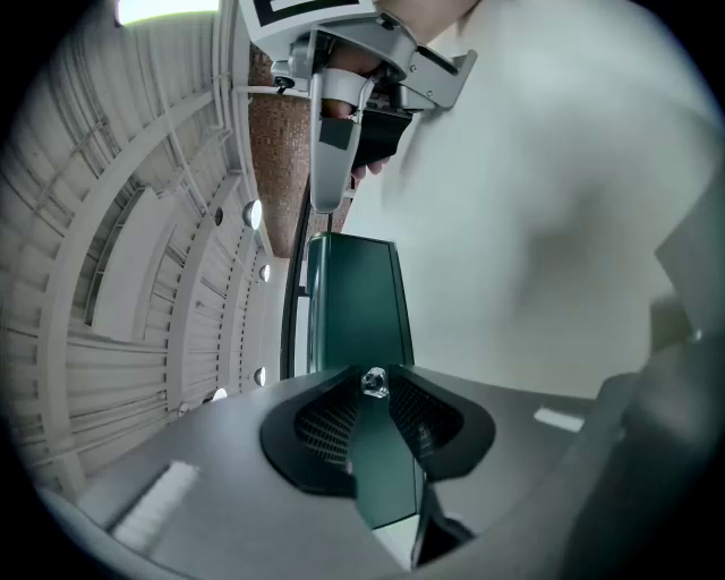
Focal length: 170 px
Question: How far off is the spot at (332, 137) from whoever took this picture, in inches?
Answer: Roughly 3.4in from the viewpoint.

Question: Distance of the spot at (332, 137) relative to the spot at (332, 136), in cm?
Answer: 0.1cm

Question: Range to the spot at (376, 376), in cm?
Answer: Roughly 10.8cm.

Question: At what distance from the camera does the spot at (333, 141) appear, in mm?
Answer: Maybe 90mm.

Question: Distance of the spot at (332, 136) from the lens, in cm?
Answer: Around 8.6cm.

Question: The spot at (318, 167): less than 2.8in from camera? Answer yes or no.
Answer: no

